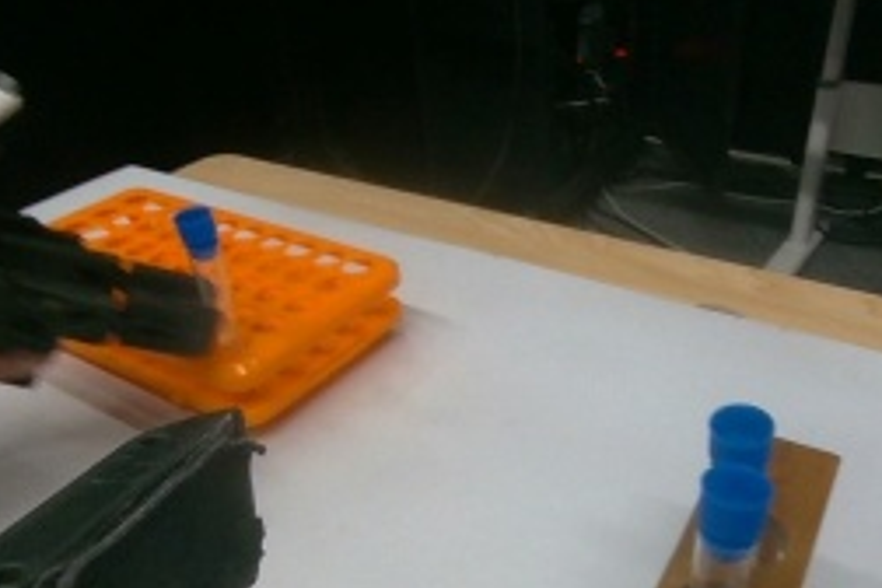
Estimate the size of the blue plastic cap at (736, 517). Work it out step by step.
True size ~ 2.1 cm
Edge pixels: (736, 467), (736, 558)
Apparent size = 558 - 467 = 91 px
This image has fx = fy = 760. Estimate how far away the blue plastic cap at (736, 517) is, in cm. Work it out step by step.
Depth = focal length * true size / apparent size = 760 * 2.1 / 91 = 17.5 cm
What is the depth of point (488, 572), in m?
0.32
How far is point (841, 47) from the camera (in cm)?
148.9
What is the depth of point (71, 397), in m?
0.42
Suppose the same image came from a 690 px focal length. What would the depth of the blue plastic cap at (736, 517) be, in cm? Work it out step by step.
Depth = focal length * true size / apparent size = 690 * 2.1 / 91 = 15.9 cm
